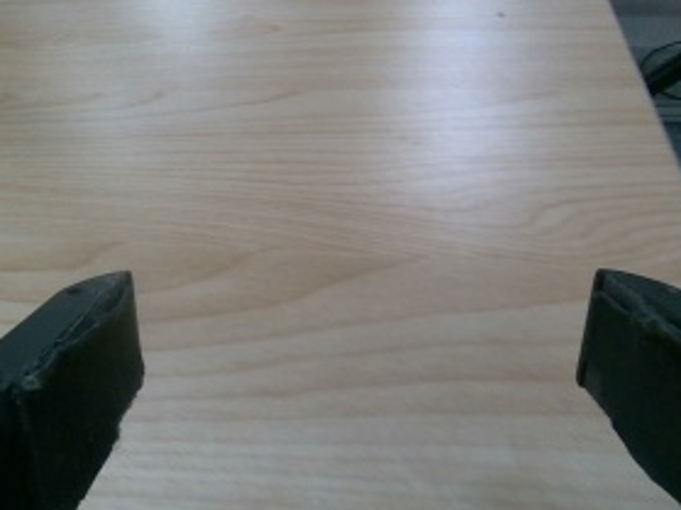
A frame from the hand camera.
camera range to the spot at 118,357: 8 centimetres
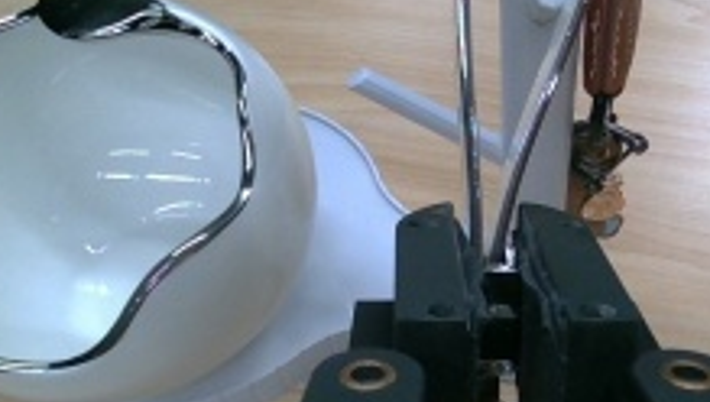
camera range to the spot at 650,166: 30 centimetres
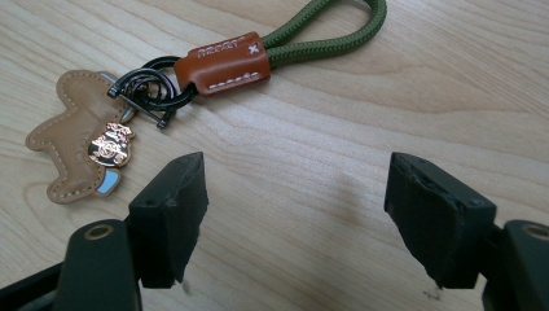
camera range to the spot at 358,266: 12 centimetres
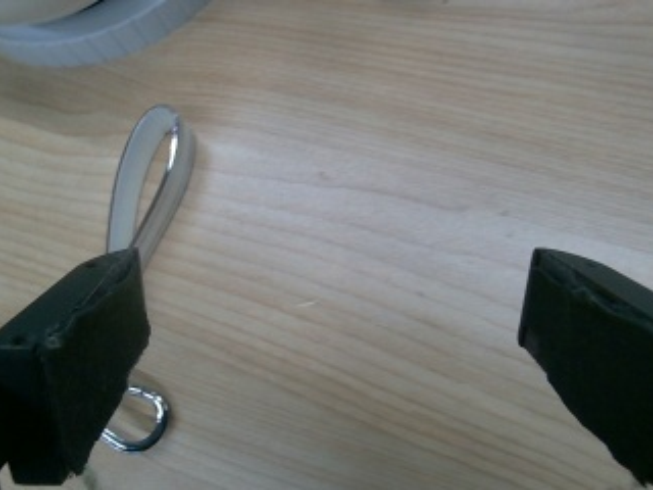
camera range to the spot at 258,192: 17 centimetres
